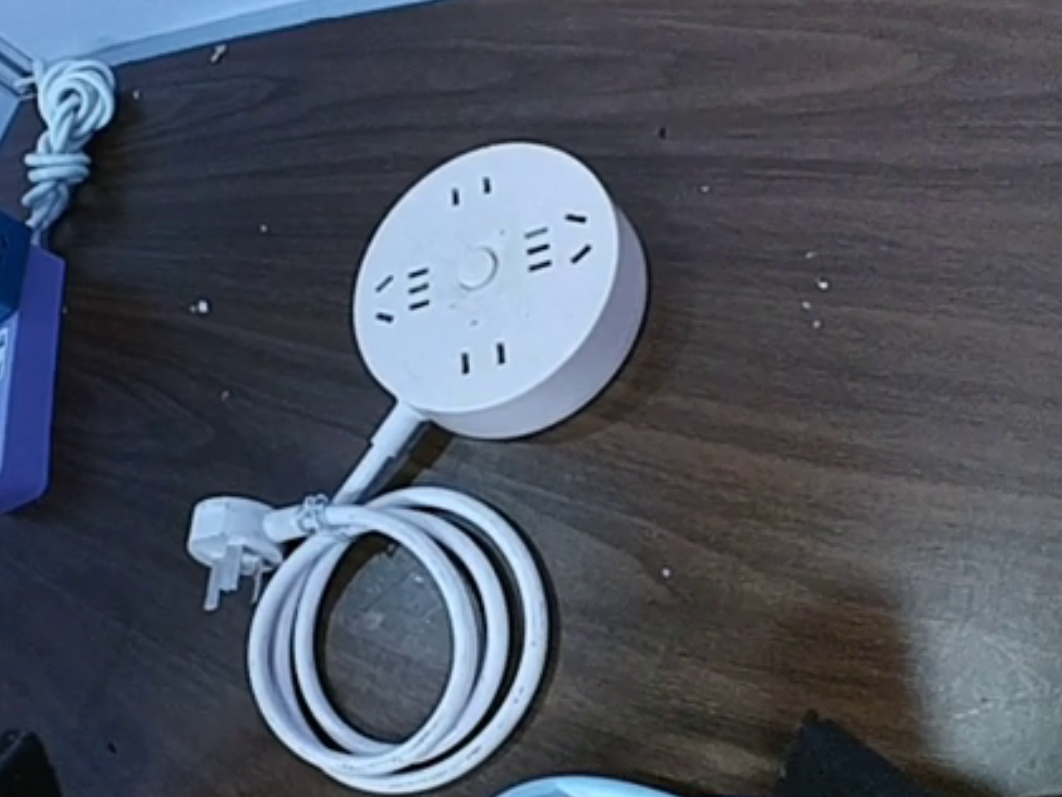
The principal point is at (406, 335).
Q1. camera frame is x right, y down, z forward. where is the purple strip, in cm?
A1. (-21.3, 4.1, 41.9)

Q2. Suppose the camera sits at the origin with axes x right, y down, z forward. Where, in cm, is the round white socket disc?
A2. (3.1, -1.5, 27.6)

